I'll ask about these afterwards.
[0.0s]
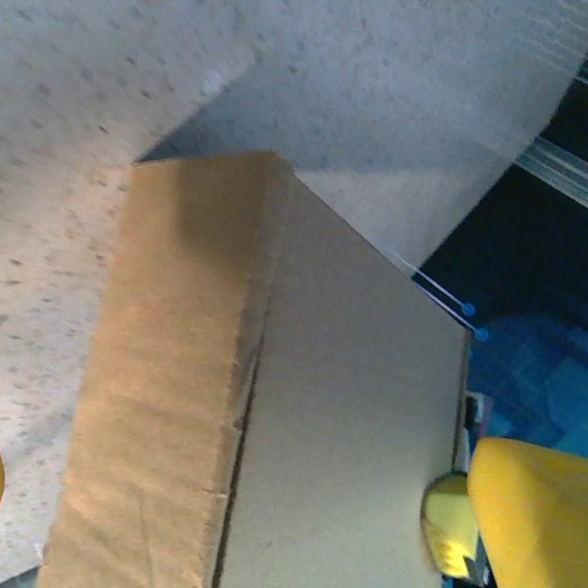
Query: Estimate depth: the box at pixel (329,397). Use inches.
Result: 6.0
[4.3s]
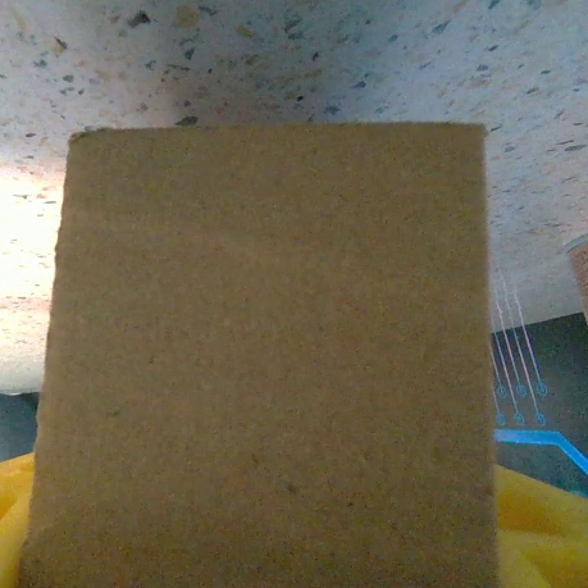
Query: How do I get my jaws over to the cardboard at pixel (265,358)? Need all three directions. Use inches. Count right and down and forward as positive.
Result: [0.1, -1.6, -0.9]
